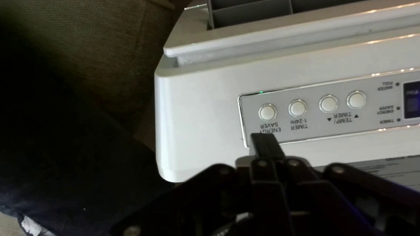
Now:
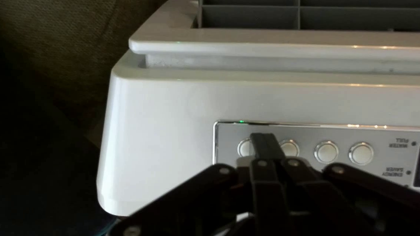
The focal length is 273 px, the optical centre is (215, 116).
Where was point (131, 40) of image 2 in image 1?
[164, 48]
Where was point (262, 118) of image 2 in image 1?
[273, 86]
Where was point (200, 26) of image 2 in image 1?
[213, 27]
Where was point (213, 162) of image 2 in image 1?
[242, 129]
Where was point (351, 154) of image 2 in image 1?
[348, 102]
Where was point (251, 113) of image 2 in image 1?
[264, 84]
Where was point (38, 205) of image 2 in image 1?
[113, 190]
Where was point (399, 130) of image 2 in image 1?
[383, 75]
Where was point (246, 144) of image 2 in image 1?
[265, 109]
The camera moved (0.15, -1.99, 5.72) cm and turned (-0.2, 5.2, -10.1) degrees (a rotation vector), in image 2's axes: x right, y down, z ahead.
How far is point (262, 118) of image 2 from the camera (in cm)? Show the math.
Same point in image 1: (273, 86)
Lens distortion: small
Corrected for the turn = (273, 86) rotated by (0.2, -5.2, 10.1) degrees = (252, 94)
Disparity in y = 94 − 118 = -24 px
Pixels from centre = 94 − 116 = -22 px
Depth = (focal length × move down − pixels from centre × move ahead) / disparity = (273 × (-1.99) − (-22) × 5.72) / (-24) = (-543.27 − (-125.84)) / (-24) = -417.43 / (-24) = 17.4 cm
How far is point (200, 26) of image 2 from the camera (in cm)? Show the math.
Same point in image 1: (213, 27)
Lens distortion: small
Corrected for the turn = (213, 27) rotated by (0.2, -5.2, 10.1) degrees = (204, 25)
Disparity in x = 204 − 200 = 4 px, too small to triangulate
Depth ≈ 22.5 cm
